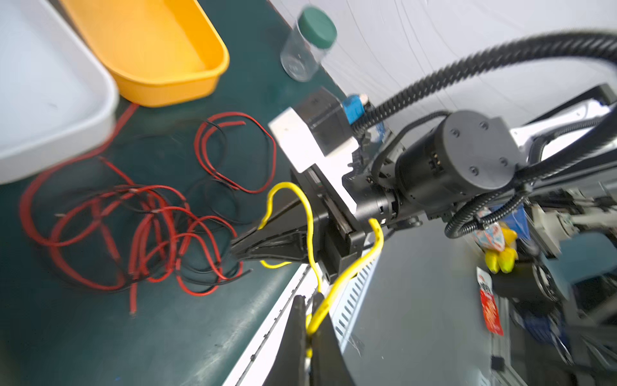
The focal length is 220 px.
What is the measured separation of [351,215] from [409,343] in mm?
369

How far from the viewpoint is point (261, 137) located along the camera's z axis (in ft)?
1.293

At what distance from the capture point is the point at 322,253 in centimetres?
20.1

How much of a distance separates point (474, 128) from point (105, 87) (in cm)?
36.1

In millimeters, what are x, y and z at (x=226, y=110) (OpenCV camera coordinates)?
(-136, -123, 377)

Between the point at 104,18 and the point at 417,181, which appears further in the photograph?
the point at 104,18

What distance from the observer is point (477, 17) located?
0.408 meters

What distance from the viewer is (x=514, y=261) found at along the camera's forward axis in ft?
1.944

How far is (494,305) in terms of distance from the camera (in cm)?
57.6

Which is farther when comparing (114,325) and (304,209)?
(114,325)

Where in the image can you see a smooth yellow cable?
(347,277)

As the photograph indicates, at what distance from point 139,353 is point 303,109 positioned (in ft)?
0.927

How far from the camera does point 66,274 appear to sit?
21.8cm

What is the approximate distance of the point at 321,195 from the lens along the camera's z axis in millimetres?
194

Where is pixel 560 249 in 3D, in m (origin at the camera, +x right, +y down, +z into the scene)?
(1.064, 0.248, 0.899)

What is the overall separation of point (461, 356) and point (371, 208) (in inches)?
19.22

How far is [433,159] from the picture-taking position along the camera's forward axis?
0.157 meters

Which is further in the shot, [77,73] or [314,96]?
[77,73]
